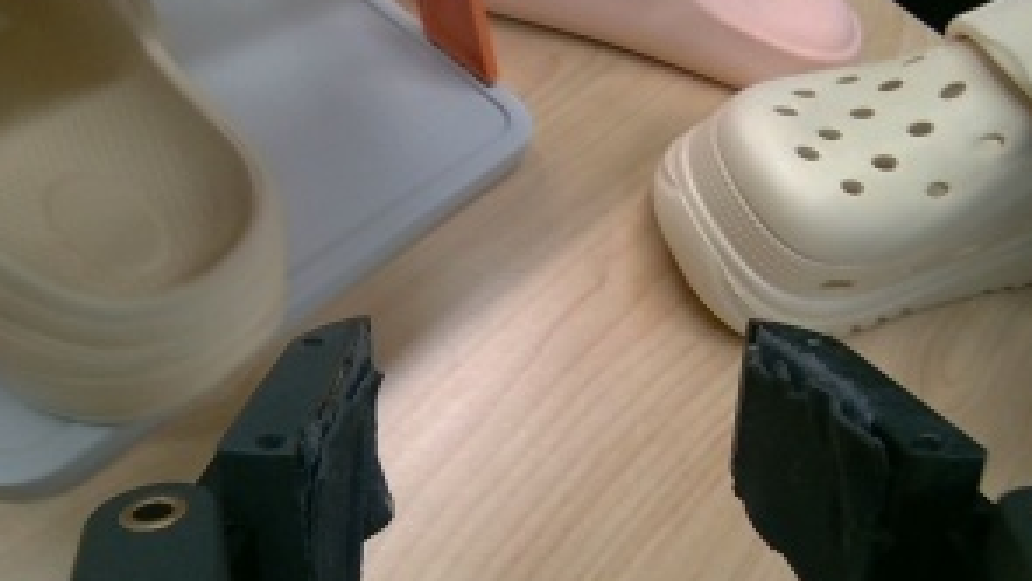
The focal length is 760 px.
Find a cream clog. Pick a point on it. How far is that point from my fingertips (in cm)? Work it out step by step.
Where the fingertips would meet: pixel (550, 381), depth ≈ 11.2 cm
Cream clog: pixel (886, 187), depth ≈ 26.0 cm
Forward = object depth - fingertip depth = 26.0 - 11.2 = 14.8 cm
Right of the fingertips ≈ 12.9 cm
Down from the fingertips ≈ -6.4 cm
Straight-line distance = sqrt(forward^2 + right^2 + down^2) = sqrt(14.8^2 + 12.9^2 + (-6.4)^2) = 20.6 cm
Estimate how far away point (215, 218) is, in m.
0.208
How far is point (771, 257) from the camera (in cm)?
26.2
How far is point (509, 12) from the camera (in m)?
0.355
